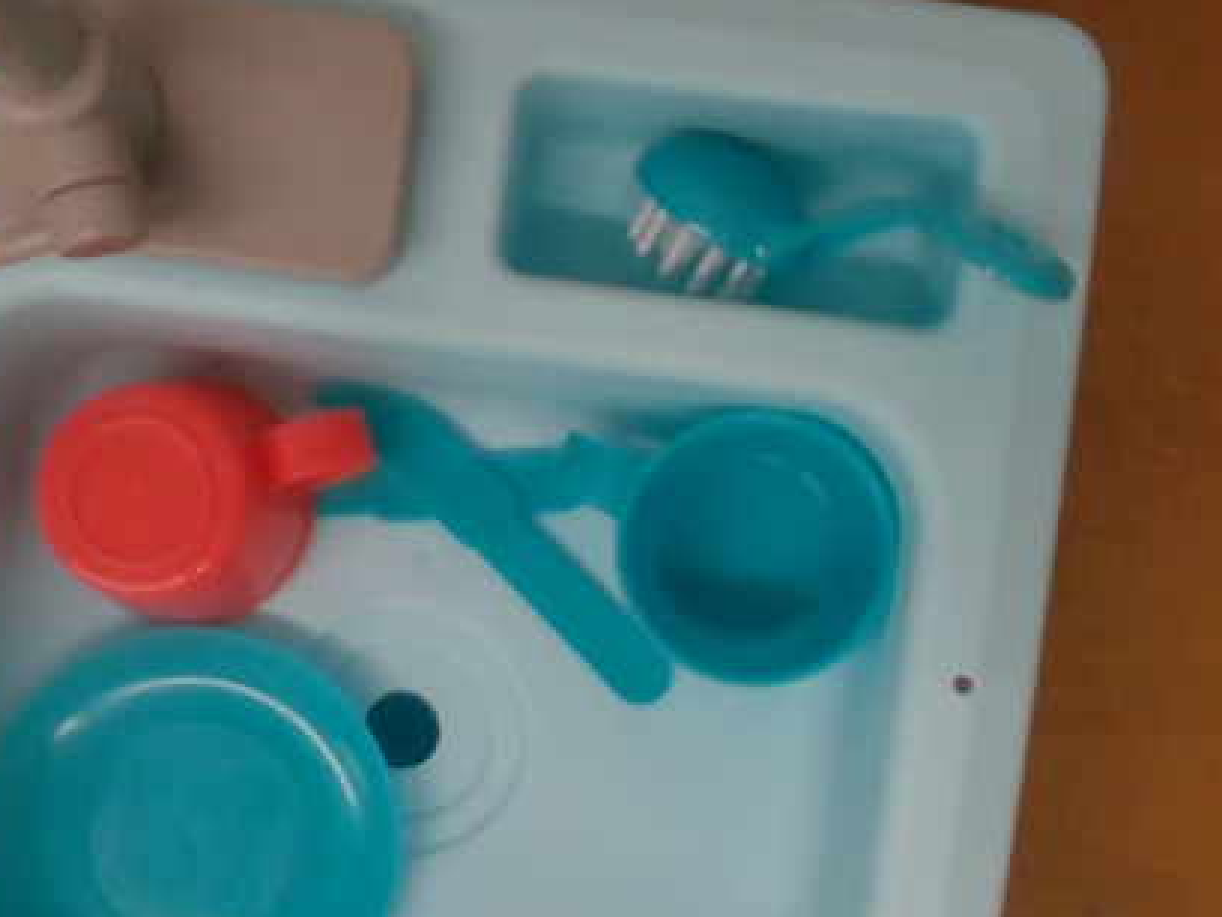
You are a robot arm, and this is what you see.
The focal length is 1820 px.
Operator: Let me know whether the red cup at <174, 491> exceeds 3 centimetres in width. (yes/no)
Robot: yes
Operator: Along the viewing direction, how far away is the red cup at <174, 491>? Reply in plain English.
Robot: The distance from the camera to the red cup at <174, 491> is 38.4 centimetres.
